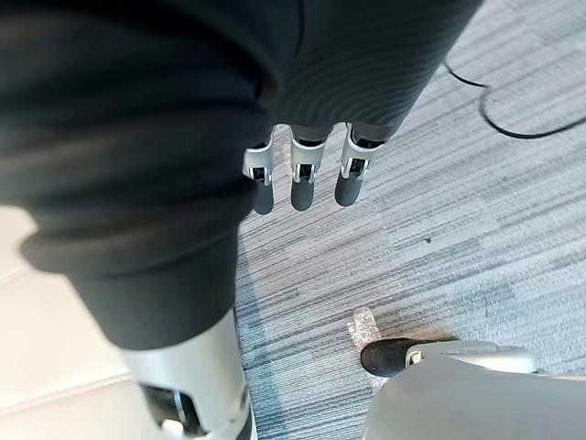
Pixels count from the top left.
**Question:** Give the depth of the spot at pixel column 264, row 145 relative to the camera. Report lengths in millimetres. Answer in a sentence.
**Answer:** The spot at pixel column 264, row 145 lies at roughly 127 mm from the camera.

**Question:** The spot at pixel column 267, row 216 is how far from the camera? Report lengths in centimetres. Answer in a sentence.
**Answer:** The z-distance from the camera to the spot at pixel column 267, row 216 is 76 cm.

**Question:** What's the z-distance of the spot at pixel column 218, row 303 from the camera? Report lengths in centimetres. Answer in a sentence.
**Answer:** The estimated depth of the spot at pixel column 218, row 303 from the camera is 7 cm.

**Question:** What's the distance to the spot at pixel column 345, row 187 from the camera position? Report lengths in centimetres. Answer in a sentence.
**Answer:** The spot at pixel column 345, row 187 is at a depth of 16 cm.

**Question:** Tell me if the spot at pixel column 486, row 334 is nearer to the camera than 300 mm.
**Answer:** no

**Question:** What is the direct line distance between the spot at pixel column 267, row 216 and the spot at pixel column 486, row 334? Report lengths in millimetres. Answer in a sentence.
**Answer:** The 3D distance between the spot at pixel column 267, row 216 and the spot at pixel column 486, row 334 comes to 539 mm.

